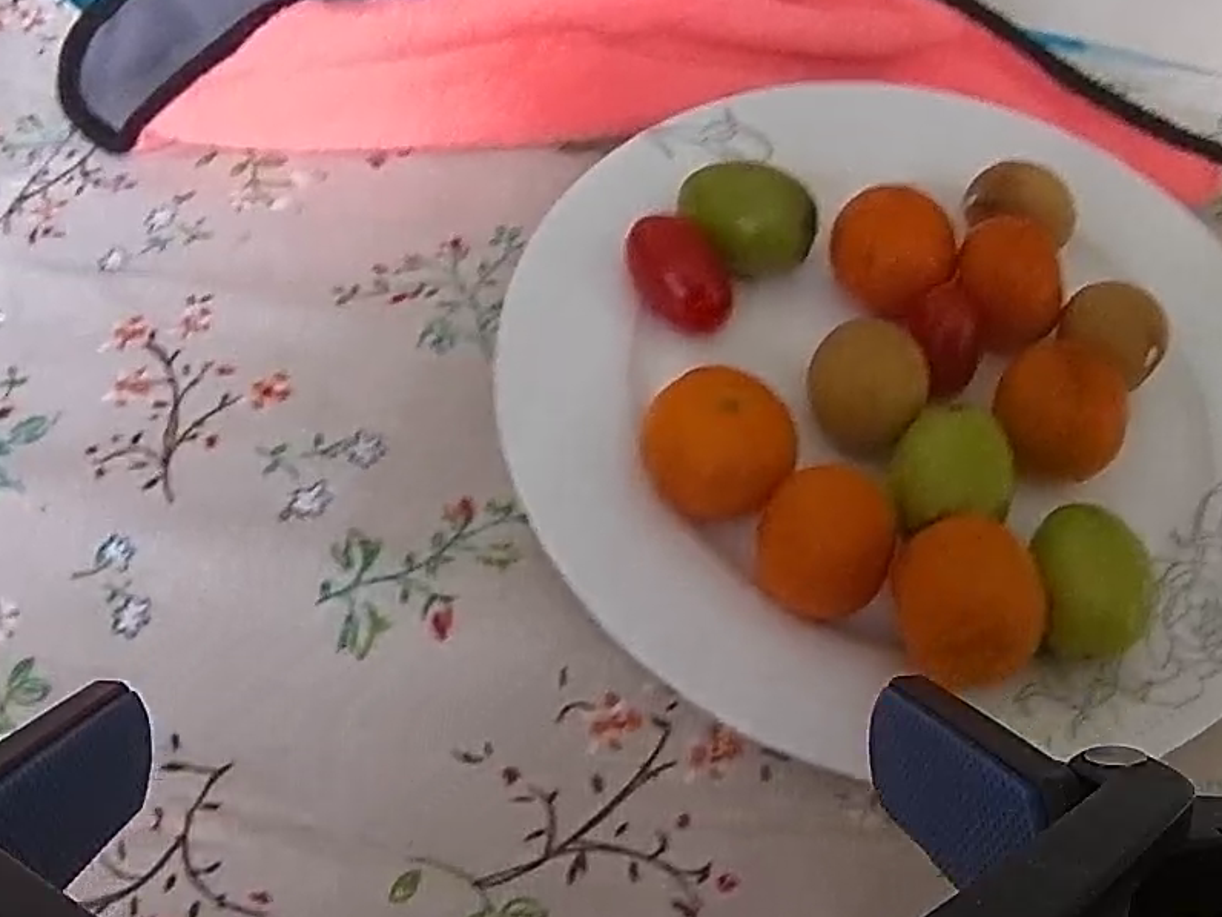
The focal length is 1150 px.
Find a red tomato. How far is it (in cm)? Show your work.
Pixel: (677, 272)
Edges: (647, 217), (711, 332)
Size in the image = √((711 - 647)² + (332 - 217)²) = 132 px
True size ≈ 3.1 cm
Distance = focal length · true size / size in the image = 1150 · 3.1 / 132 = 27.0 cm
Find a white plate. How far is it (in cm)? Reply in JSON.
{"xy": [1215, 480], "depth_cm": 23.5}
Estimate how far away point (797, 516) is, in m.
0.214
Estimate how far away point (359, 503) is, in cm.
25.2
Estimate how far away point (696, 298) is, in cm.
26.3
